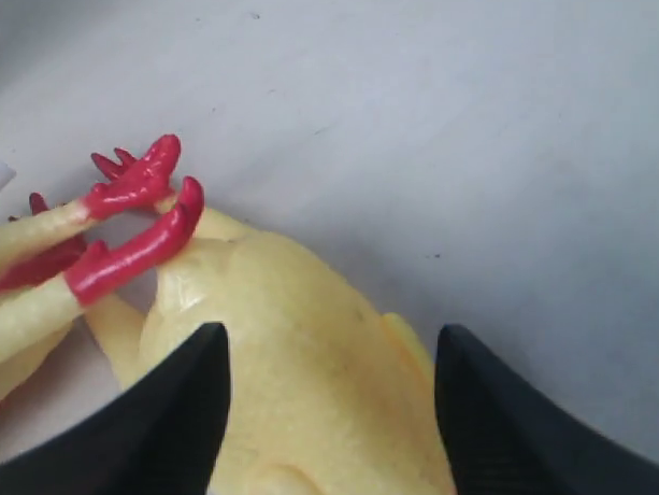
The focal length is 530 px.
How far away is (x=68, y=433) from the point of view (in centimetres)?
7.6

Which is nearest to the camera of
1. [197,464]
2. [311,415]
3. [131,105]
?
[197,464]

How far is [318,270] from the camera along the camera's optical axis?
17.6 cm

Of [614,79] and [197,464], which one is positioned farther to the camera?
[614,79]

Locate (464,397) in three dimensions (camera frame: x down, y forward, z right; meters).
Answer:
(0.027, 0.100, 0.025)

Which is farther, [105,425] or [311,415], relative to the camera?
[311,415]

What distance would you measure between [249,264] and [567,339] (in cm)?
14.6

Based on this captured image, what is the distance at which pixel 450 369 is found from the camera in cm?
10.7

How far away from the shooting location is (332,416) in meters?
0.16

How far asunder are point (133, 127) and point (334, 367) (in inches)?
8.04

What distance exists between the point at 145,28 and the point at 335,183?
0.17 meters

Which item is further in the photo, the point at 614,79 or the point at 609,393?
the point at 614,79

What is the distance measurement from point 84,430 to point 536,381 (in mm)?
191

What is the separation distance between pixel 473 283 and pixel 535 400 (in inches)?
6.34

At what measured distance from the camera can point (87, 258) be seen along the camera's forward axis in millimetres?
156

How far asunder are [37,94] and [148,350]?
21.7 cm

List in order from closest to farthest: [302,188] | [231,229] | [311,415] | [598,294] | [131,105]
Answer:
[311,415], [231,229], [598,294], [302,188], [131,105]

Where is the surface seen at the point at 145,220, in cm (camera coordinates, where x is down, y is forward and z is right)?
(-1.4, 26.4, -9.2)

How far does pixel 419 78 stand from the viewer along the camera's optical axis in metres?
0.31

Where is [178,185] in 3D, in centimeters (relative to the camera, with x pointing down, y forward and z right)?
(-3.2, 27.5, -7.8)

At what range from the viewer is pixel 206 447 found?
0.10 meters

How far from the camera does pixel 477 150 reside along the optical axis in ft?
0.93

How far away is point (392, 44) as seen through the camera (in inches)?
12.77
